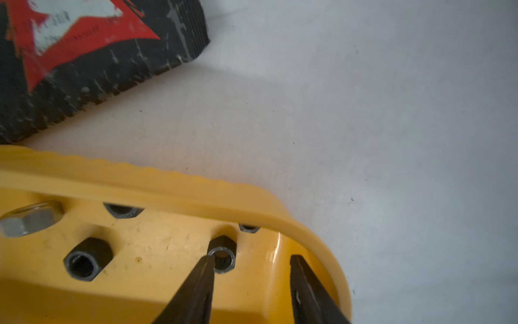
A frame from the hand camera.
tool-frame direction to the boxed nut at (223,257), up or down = down
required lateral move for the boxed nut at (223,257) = left
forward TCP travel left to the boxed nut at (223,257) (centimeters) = 2.7
